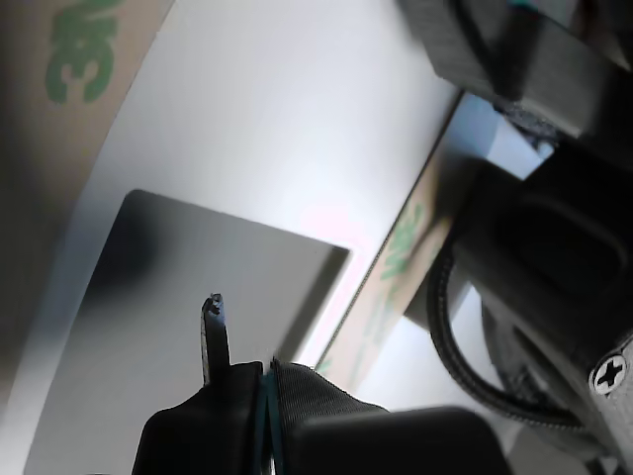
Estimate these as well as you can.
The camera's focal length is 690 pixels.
Operator: What's the range from the camera to the surface at x=7, y=273, in millimetres?
Robot: 101
Operator: Estimate the real-world distance between the surface at x=153, y=134 and the surface at x=278, y=191. In millimetres, please.
Robot: 39
Operator: From where the camera stands, is the surface at x=278, y=191 or the surface at x=46, y=204 closer?
Robot: surface at x=46, y=204
Operator: Depth comparison between the surface at x=284, y=163 and the surface at x=153, y=134: which is farther?
Robot: surface at x=284, y=163
Operator: Is the surface at x=299, y=14 at a shallower depth than the surface at x=256, y=235?
Robot: yes
Operator: Distance from the surface at x=284, y=163 to the surface at x=299, y=14, in millimetres?
Robot: 33
